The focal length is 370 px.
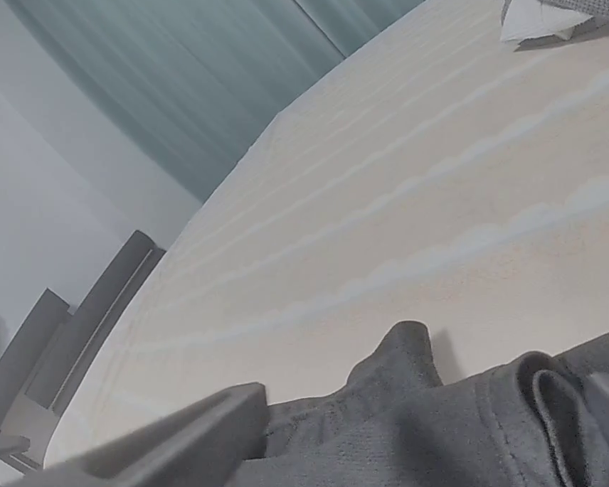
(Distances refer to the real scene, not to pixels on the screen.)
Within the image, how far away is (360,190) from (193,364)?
0.719ft

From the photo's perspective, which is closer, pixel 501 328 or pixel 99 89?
pixel 501 328

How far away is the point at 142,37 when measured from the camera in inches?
72.33

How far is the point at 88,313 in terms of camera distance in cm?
215.4

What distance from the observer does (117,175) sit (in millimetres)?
2419

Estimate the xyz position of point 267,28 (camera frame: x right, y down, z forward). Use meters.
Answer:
(-0.209, -0.952, 1.540)

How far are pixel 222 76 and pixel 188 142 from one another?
0.604 metres

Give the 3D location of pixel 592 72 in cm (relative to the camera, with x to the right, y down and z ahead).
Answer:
(15.8, -9.7, 15.1)

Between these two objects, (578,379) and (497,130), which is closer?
(578,379)

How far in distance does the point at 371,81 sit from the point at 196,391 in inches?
20.44

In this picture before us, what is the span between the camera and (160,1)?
1628mm

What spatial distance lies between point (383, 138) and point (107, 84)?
249.5 cm

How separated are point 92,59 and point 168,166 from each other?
33.70 inches

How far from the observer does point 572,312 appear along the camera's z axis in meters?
0.097

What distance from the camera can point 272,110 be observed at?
187.3 cm

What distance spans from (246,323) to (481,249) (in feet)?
0.681

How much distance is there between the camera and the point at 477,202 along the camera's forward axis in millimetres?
170

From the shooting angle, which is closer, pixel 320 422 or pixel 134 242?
pixel 320 422

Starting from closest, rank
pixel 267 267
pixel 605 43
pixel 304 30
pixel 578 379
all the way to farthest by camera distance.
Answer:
pixel 578 379 < pixel 605 43 < pixel 267 267 < pixel 304 30

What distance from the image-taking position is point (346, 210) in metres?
0.294

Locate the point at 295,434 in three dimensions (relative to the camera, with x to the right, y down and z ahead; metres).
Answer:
(-0.007, 0.082, 0.156)

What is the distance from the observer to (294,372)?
0.681ft

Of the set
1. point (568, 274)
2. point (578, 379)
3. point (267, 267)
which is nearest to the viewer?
point (578, 379)
